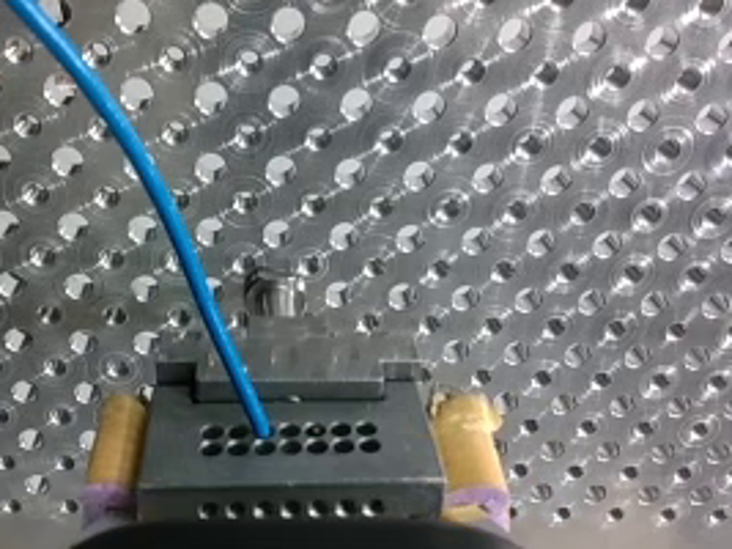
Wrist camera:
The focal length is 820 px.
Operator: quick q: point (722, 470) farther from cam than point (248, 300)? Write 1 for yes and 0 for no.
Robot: 1
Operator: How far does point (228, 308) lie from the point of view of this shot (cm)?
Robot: 25.5 centimetres
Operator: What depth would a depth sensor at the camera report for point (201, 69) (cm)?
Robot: 22.0 centimetres
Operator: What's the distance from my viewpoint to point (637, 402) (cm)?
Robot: 29.2 centimetres
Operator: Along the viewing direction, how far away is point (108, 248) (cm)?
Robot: 24.0 centimetres
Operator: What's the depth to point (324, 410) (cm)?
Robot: 12.2 centimetres
